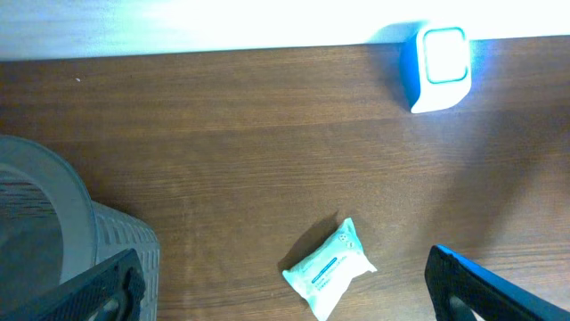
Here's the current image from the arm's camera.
Operator: Tell me the distance between the camera and pixel 223,125. Give it in cm.
Robot: 48.5
Operator: depth of the grey basket at 53,241
Give it in cm.
Robot: 42.1
Operator: What distance is there between pixel 294,140 and the teal packet at 329,267 (cm)?
Robot: 20.7
Operator: How far off is pixel 118,155 from whoever took this picture (cm)?
Robot: 46.2
